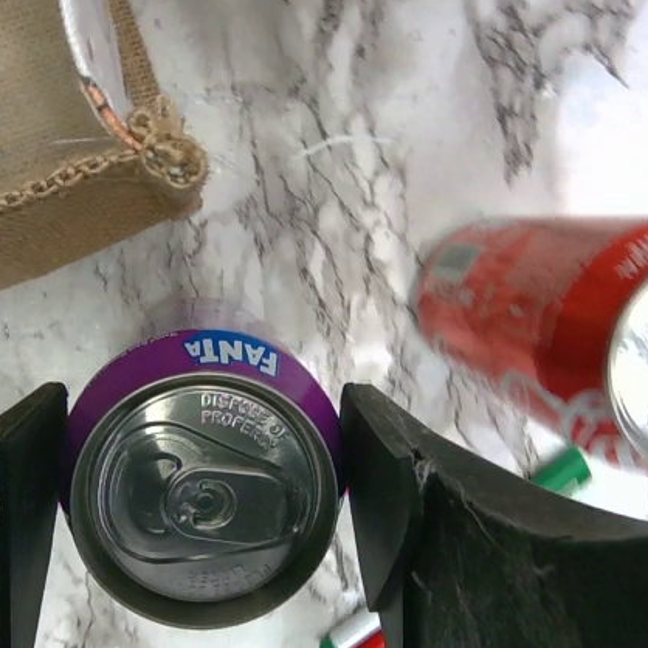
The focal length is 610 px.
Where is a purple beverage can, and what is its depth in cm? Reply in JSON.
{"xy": [203, 462], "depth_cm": 11.9}
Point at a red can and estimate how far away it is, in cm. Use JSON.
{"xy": [592, 323], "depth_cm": 13.8}
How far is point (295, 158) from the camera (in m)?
0.234
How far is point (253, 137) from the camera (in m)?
0.232
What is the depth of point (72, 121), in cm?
22.4
